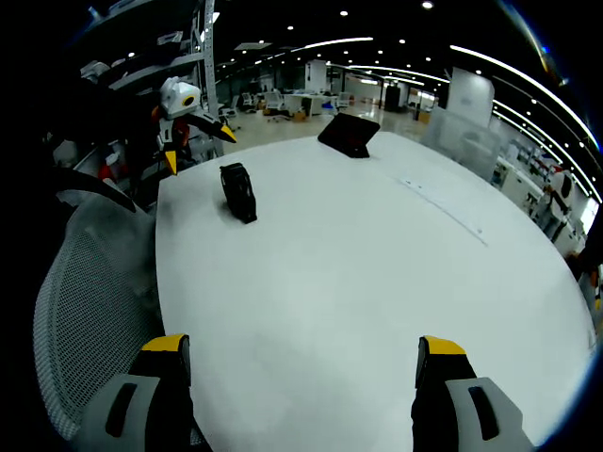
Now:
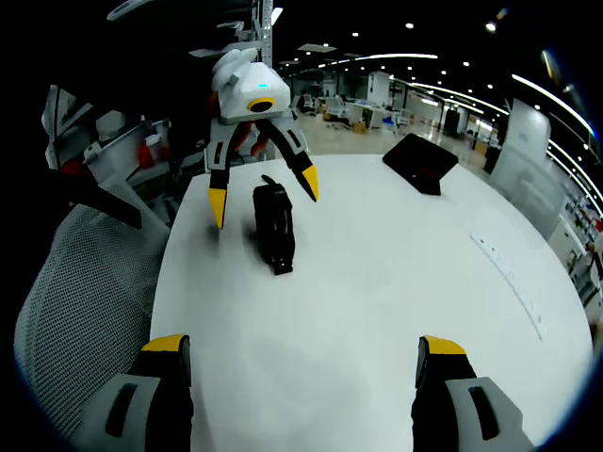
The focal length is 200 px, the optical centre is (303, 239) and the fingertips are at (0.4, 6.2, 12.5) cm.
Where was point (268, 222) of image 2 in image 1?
[234, 187]
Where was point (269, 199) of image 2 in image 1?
[233, 171]
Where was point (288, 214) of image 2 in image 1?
[248, 179]
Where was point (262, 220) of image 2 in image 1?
[229, 188]
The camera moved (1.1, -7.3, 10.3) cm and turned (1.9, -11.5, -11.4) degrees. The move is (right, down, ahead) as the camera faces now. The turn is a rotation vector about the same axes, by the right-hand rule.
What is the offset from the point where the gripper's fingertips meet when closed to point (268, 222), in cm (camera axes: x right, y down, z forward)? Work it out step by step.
Match in image 1: (234, 187)
Lens distortion: too large to triangulate
Depth: about 24.3 cm
Right of the camera: about -4.4 cm
Down from the camera: about -2.1 cm
From the fingertips = (right, down, depth) - fingertips = (-4.4, -2.1, 24.3) - (0.4, 6.2, 12.5) = (-4.8, -8.3, 11.8) cm
Would the fingertips close on that exact spot? no
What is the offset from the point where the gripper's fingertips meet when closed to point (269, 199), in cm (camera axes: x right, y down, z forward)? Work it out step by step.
Match in image 1: (233, 171)
Lens distortion: too large to triangulate
Depth: about 24.0 cm
Right of the camera: about -4.2 cm
Down from the camera: about -5.0 cm
From the fingertips = (right, down, depth) - fingertips = (-4.2, -5.0, 24.0) - (0.4, 6.2, 12.5) = (-4.6, -11.2, 11.5) cm
Would the fingertips close on that exact spot? no
